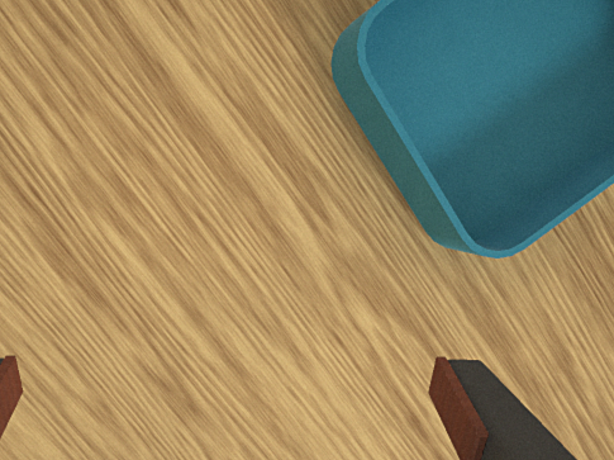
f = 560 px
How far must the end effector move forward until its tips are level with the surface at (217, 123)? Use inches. Estimated 3.6 in.
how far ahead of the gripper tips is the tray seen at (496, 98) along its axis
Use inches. About 4.1 in, forward only.
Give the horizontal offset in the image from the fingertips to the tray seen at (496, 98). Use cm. 9.4 cm to the right, roughly.
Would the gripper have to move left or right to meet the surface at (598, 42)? Right for the surface at (598, 42).
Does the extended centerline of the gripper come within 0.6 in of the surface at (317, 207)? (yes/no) No.
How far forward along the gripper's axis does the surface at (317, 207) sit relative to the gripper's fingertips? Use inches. 3.4 in along the approach axis.
